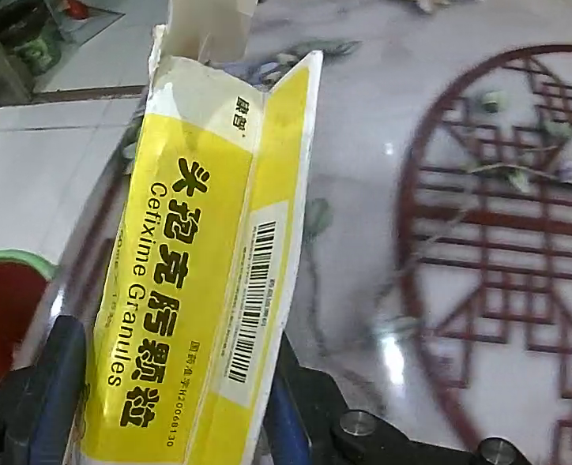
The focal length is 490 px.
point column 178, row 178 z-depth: 10.9 cm
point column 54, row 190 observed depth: 137.4 cm
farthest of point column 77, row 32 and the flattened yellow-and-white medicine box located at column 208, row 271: point column 77, row 32
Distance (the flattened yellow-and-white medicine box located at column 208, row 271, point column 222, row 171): 2.3 cm
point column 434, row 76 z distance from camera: 39.7 cm
